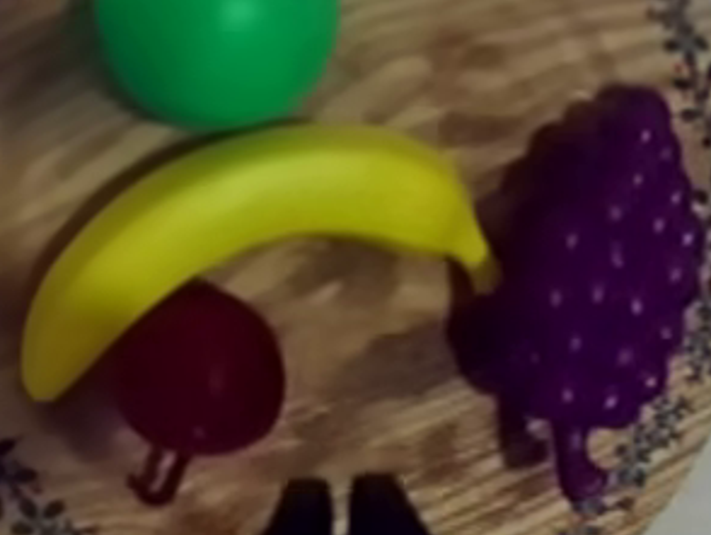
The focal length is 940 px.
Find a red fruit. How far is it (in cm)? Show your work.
Pixel: (199, 366)
Endpoints: (129, 425), (270, 328)
Apparent size = sqrt((270 - 129)**2 + (425 - 328)**2) = 171 px
True size ~ 5.0 cm
Distance from the camera = focal length * true size / apparent size = 940 * 5.0 / 171 = 27.5 cm
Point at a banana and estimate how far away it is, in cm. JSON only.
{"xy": [238, 233], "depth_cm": 26.3}
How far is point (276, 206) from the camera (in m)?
0.265
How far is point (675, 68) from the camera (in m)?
0.323
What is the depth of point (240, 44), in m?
0.237
